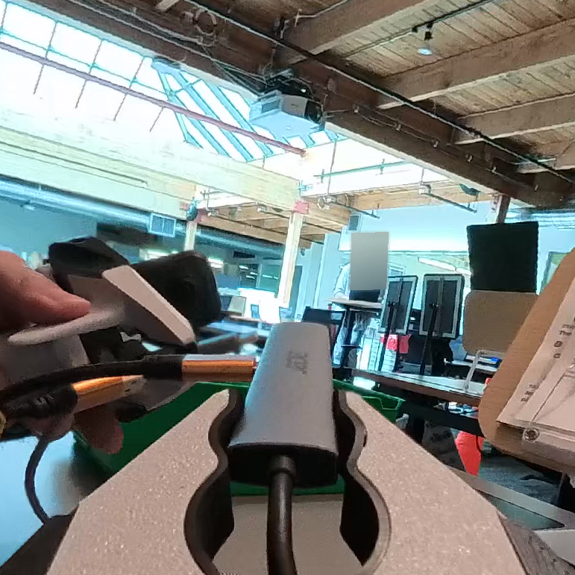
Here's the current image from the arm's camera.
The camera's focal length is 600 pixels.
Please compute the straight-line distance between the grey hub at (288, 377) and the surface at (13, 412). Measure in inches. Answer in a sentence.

The grey hub at (288, 377) and the surface at (13, 412) sit about 4.7 inches from each other.

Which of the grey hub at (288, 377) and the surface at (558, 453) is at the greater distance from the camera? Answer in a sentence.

In terms of distance to the camera, between the grey hub at (288, 377) and the surface at (558, 453) the larger belongs to the surface at (558, 453).

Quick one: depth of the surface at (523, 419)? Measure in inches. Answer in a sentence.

Seen from the camera, the surface at (523, 419) lies at a depth of 19.1 inches.

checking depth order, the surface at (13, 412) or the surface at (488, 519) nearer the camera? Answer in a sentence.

Measured from the camera, the closer of the surface at (13, 412) and the surface at (488, 519) is the surface at (488, 519).

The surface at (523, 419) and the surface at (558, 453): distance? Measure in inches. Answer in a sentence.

The actual distance between the surface at (523, 419) and the surface at (558, 453) is close to 1.9 inches.

